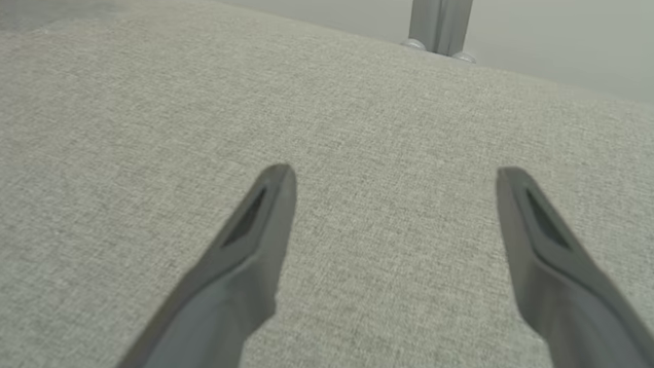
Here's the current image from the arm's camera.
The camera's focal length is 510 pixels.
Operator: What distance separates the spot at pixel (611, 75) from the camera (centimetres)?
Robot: About 57.7 centimetres.
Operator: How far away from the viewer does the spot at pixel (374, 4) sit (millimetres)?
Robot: About 644 millimetres.
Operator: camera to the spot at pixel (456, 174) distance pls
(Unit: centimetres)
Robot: About 23.3 centimetres.
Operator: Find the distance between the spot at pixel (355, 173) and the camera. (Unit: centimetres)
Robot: About 23.0 centimetres.
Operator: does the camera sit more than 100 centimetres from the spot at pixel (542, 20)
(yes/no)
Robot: No.
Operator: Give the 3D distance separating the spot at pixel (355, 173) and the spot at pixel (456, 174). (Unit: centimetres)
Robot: About 4.7 centimetres.
